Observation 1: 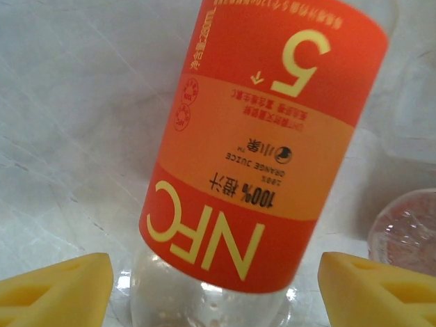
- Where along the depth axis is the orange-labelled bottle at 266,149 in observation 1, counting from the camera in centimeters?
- The depth is 6.6 centimeters.
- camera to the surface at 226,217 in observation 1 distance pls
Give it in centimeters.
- I'd estimate 7.0 centimeters.
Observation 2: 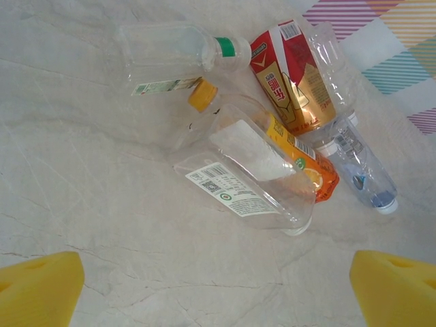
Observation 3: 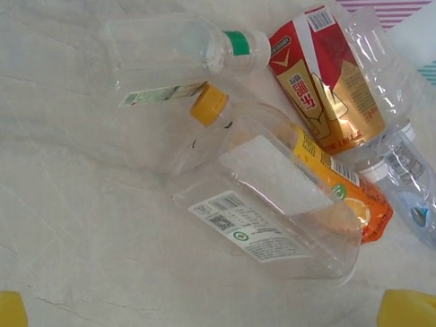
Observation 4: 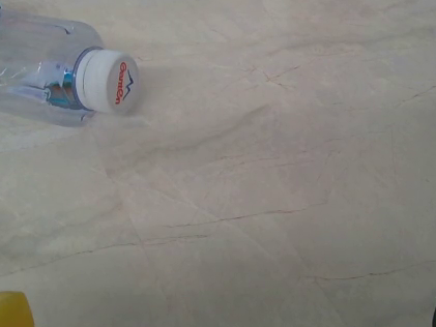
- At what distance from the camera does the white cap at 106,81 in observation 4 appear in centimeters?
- Around 19.6 centimeters.
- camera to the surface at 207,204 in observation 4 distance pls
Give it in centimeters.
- 19.2 centimeters from the camera.
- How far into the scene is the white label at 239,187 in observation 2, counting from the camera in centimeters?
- 24.8 centimeters, roughly.
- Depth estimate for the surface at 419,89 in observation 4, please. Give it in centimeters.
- Somewhere near 22.6 centimeters.
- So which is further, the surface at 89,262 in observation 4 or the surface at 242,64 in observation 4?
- It would be the surface at 242,64 in observation 4.
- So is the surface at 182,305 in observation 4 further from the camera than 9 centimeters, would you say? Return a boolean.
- true
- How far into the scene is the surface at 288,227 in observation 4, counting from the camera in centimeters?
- That's 18.0 centimeters.
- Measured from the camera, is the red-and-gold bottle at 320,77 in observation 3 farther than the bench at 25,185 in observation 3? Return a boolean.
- true
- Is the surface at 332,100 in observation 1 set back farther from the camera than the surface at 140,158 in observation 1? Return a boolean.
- false
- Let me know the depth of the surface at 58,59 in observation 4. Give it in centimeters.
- The camera is 20.3 centimeters from the surface at 58,59 in observation 4.
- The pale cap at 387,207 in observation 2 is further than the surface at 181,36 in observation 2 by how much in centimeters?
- 16.3 centimeters more distance.
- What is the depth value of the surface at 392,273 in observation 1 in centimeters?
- About 7.4 centimeters.
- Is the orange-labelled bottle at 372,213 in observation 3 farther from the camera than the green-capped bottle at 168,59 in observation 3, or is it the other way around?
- The orange-labelled bottle is further away.
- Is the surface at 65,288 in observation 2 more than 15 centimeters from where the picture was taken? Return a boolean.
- false
